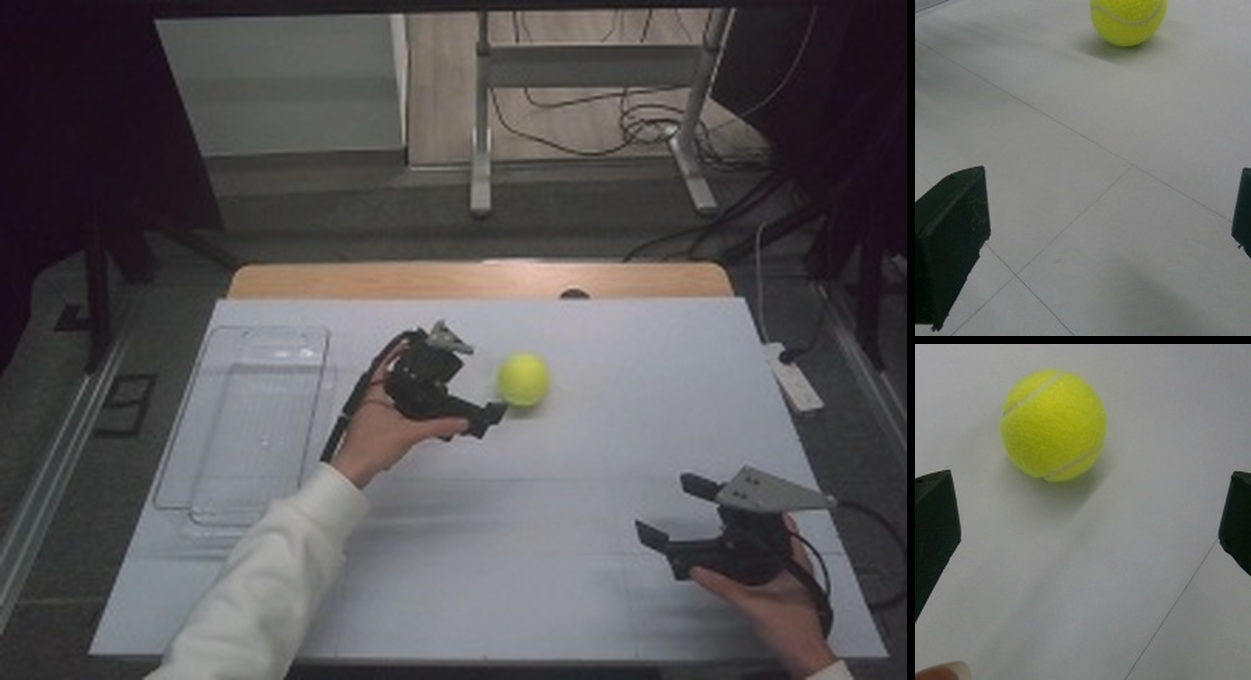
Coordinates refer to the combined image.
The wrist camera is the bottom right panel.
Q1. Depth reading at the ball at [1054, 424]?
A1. about 0.162 metres

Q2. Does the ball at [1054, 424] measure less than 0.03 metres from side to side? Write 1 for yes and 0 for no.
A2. 0

